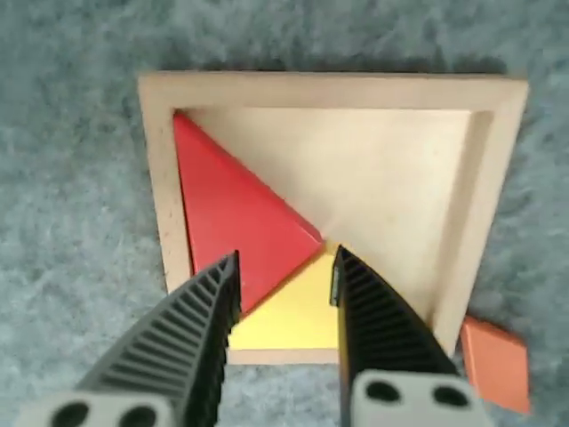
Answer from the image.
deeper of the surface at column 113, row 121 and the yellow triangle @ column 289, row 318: The yellow triangle @ column 289, row 318
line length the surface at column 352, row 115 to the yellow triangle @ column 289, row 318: 9 cm
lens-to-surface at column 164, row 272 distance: 17 cm
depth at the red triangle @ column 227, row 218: 15 cm
